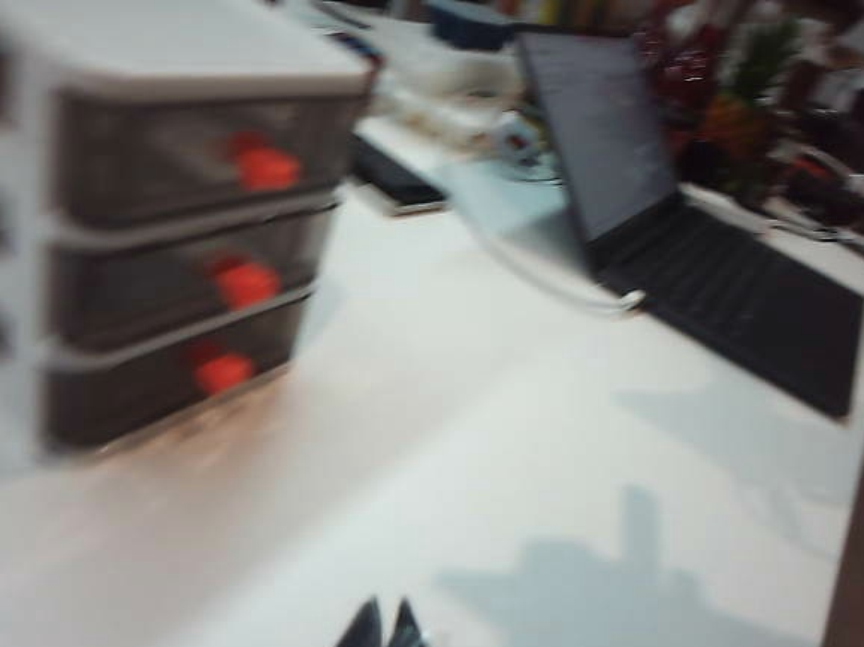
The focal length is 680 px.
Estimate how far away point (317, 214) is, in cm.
32.0
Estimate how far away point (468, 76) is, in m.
0.756
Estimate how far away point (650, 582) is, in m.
0.331
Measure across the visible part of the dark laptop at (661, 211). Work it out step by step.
Actual span ≈ 38.3 cm
Opposite edges: (522, 57), (843, 414)
Apparent span = √((843 − 522)² + (414 − 57)²) = 480 px
